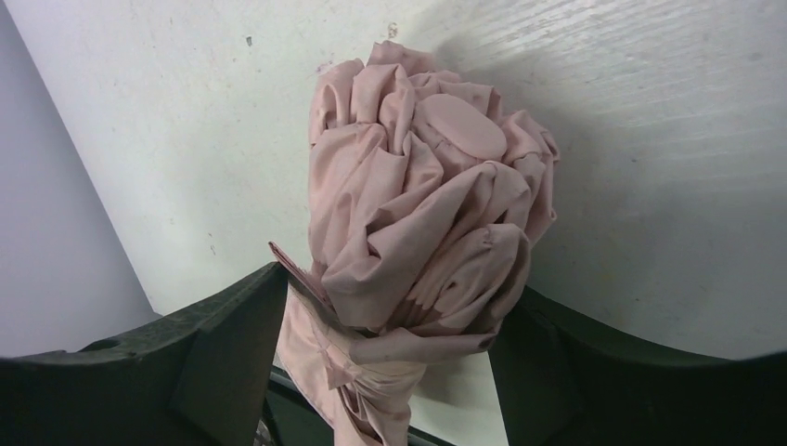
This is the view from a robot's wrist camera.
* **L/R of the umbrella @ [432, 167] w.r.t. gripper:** right
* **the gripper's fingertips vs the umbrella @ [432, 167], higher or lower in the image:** lower
